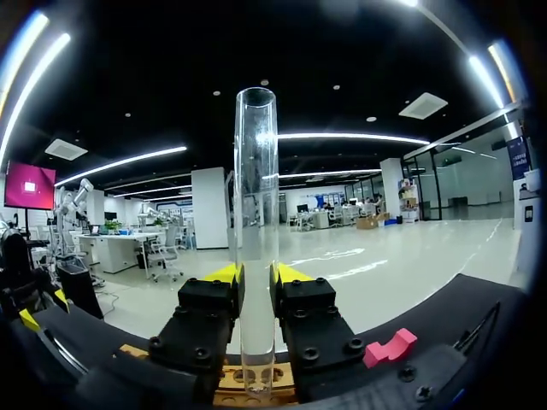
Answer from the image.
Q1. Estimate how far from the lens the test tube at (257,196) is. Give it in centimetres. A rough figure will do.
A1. roughly 9 cm

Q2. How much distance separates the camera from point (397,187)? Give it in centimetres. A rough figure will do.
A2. roughly 488 cm

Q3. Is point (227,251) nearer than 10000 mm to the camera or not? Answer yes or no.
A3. yes

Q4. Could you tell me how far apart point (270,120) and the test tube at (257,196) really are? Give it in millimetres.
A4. roughly 43 mm

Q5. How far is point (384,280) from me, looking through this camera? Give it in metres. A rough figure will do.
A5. roughly 1.79 m

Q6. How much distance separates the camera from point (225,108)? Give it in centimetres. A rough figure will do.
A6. roughly 258 cm

